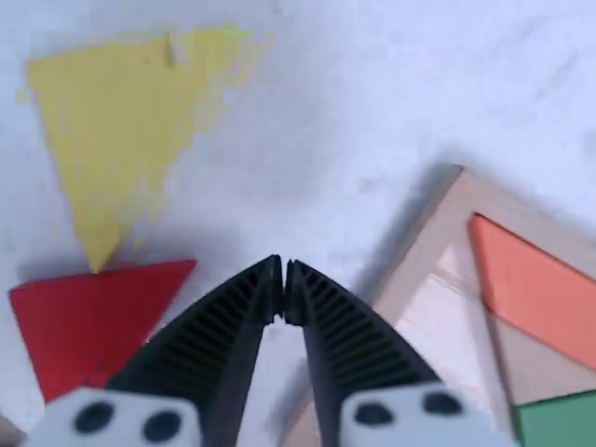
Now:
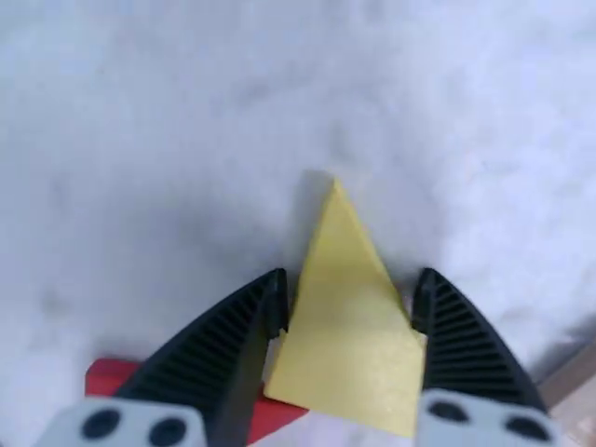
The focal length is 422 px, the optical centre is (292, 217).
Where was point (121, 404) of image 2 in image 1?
on the gripper
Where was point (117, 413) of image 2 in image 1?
on the gripper
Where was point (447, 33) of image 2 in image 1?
out of view
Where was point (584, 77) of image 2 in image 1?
out of view
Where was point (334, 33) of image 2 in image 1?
out of view
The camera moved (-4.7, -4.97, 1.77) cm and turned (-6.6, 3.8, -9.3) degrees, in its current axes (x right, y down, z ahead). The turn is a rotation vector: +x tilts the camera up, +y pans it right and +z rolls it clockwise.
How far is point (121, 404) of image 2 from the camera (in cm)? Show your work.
Same point in image 1: it moves with the camera, so can't triangulate
Depth ≈ 7.8 cm
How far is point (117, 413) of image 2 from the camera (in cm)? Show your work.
Same point in image 1: it moves with the camera, so can't triangulate
Depth ≈ 7.7 cm
